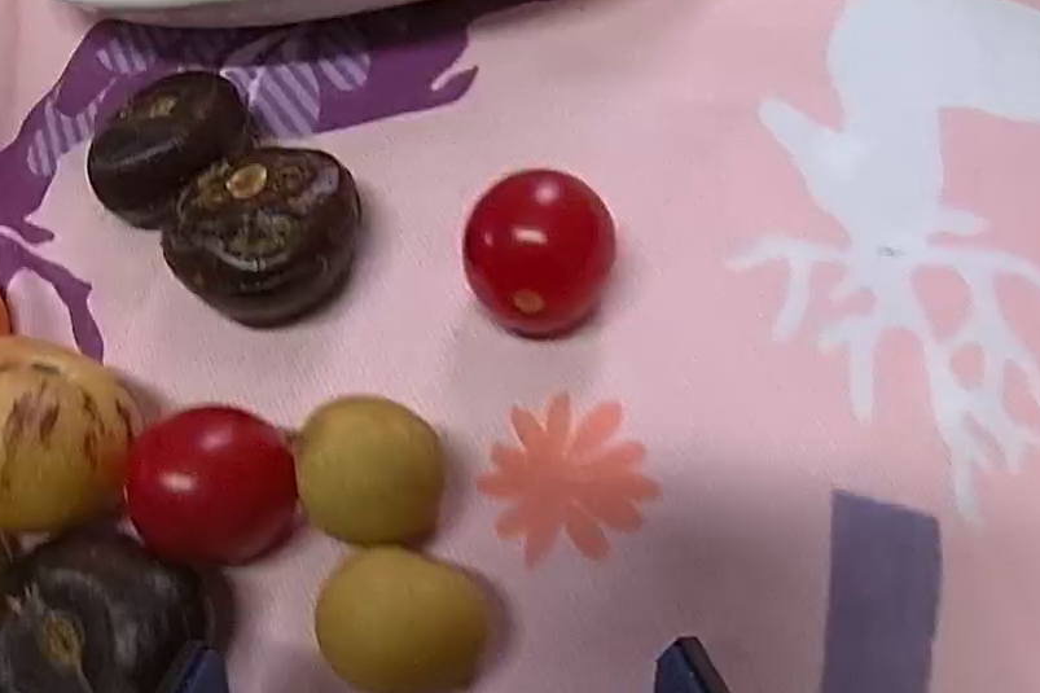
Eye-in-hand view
- Measured from the camera's view, what's the offset of the small tan fruit at 399,621 from the lone red tomato at 536,251 in left/right, up/down and forward/back?
a) 2.4 cm right / 6.3 cm up / 1.9 cm back
b) 2.4 cm right / 6.3 cm down / 1.9 cm back
c) 2.4 cm left / 6.3 cm down / 1.9 cm back
d) 2.4 cm left / 6.3 cm up / 1.9 cm back
- c)
- Compared with 4 cm, is the lone red tomato at 536,251 narrower?
a) Yes
b) No
- a)
